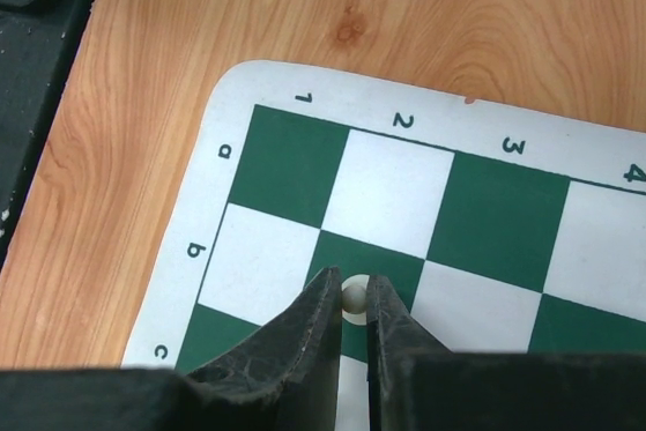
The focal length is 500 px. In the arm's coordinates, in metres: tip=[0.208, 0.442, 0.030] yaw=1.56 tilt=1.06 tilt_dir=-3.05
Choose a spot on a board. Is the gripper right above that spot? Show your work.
Board: at (564, 235)
Spot straight below the gripper: (360, 284)
Offset right in the picture: about 0.063 m
Offset up in the picture: about 0.015 m
Picture right, in the arm's axes = (cos(yaw), sin(yaw)) = (cos(1.56), sin(1.56)) = (0.011, 1.000)
Picture up, in the arm's axes = (-sin(yaw), cos(yaw)) = (-1.000, 0.011)
Move = offset right * picture right + offset up * picture up = 0.063 * (0.011, 1.000) + 0.015 * (-1.000, 0.011) = (-0.014, 0.063) m
Goal = tip + move = (0.208, 0.442) + (-0.014, 0.063) = (0.194, 0.505) m
Distance to move = sqrt((-0.014)^2 + 0.063^2) = 0.065 m
Lined up (within 0.02 m)? 0.065 >= 0.02, so no
